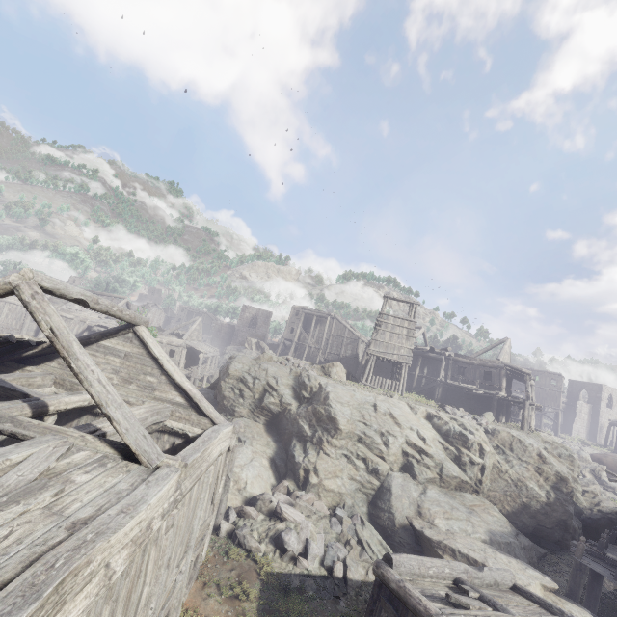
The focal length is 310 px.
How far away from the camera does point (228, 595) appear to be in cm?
988

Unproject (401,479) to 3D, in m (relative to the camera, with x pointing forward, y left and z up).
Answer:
(16.48, -4.97, -9.14)

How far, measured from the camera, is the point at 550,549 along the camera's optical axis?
17.9 meters

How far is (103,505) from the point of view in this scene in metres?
4.79

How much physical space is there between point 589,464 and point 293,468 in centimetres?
3838

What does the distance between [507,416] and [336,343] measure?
77.7 feet

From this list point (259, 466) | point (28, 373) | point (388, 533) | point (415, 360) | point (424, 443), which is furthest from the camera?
point (415, 360)

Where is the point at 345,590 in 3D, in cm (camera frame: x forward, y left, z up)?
(1122, -135, -1025)

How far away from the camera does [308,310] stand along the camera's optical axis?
50562 mm

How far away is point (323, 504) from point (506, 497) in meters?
12.0

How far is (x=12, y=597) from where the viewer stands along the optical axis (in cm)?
291

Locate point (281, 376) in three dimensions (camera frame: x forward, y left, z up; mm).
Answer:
(21406, 1906, -4716)

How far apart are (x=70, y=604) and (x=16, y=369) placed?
10.9 m

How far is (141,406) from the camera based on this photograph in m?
9.92

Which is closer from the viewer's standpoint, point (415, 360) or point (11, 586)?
point (11, 586)

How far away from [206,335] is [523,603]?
249 feet

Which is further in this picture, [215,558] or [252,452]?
[252,452]

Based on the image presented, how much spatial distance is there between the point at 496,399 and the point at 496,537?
14506 millimetres

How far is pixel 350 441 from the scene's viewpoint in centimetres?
1747

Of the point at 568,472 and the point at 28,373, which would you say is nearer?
the point at 28,373

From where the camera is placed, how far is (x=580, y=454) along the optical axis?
36.4 metres

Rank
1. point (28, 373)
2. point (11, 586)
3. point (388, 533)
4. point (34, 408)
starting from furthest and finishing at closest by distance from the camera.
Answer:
1. point (388, 533)
2. point (28, 373)
3. point (34, 408)
4. point (11, 586)

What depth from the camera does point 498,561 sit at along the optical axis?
39.5ft
